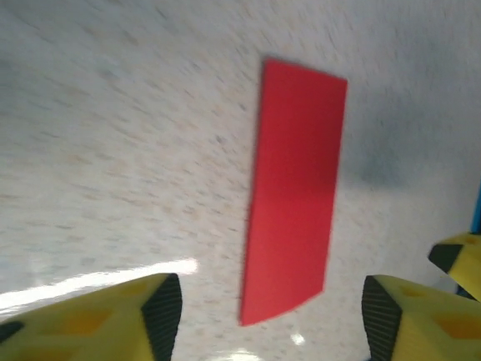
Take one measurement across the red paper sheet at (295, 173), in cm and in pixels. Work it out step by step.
Physical span: about 20.1 cm
Opposite edges: (282, 312), (306, 68)
Span in the image = sqrt((306 - 282)^2 + (312 - 68)^2) = 245 px
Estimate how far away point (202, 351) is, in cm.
22.6
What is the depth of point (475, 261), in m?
0.25
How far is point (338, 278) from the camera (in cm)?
32.7
